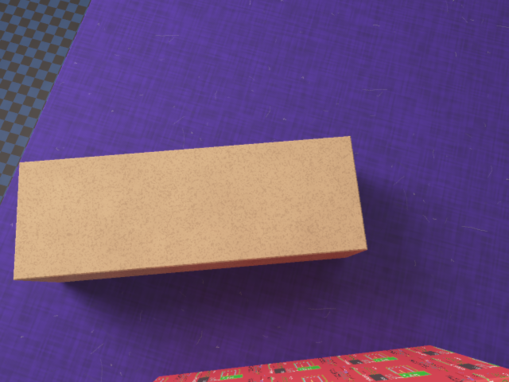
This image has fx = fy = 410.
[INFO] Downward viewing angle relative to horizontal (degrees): 76
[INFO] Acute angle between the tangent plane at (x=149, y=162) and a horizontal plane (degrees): 0
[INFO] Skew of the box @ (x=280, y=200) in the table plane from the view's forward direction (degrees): 84
